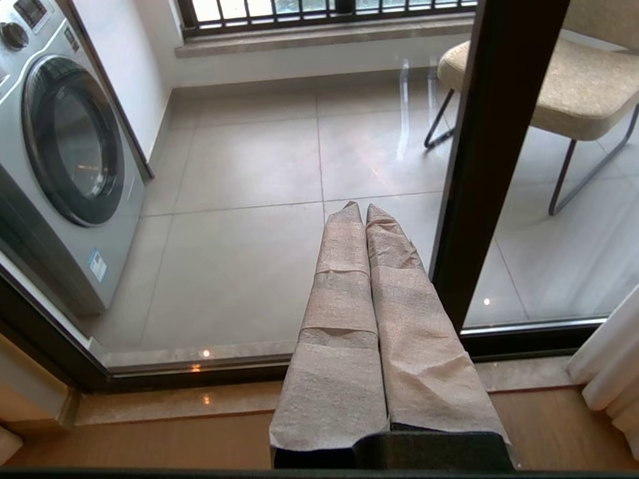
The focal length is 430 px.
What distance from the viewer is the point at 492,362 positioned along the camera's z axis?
1.230 m

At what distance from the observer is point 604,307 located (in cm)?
128.8

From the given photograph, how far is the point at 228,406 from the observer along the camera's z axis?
3.855ft

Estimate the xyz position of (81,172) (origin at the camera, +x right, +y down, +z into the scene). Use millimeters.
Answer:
(-672, -186, 1248)

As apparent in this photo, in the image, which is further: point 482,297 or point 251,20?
point 251,20

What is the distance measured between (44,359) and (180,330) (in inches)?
14.90

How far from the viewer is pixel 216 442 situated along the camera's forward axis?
1120 mm

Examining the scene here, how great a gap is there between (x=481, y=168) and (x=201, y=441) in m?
0.955

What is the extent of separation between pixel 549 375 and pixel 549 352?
0.074 m

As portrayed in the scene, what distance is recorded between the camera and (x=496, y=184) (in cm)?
74.4

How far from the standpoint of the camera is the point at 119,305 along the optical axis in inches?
55.79

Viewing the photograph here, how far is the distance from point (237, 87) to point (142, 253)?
0.953 m

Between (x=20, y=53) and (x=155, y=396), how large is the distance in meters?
0.933

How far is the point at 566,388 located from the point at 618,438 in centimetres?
15.7

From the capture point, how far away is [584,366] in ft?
3.641

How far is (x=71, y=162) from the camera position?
3.936 ft

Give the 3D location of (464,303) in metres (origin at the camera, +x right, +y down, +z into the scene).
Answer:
(0.341, 0.154, 1.001)

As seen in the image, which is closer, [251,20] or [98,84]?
[98,84]

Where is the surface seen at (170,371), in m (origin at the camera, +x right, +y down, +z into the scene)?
(-0.407, 0.368, 1.193)

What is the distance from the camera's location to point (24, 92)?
1.044 m
